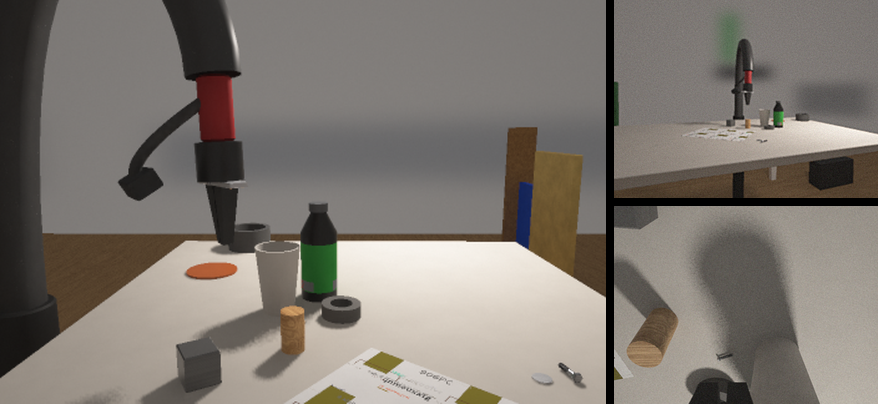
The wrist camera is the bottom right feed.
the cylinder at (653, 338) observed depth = 7.8in
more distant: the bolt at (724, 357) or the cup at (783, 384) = the bolt
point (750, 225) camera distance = 7.4in
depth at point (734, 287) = 8.6in
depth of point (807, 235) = 7.6in
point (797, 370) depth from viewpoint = 8.2in
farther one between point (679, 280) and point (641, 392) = point (641, 392)
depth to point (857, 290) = 8.5in
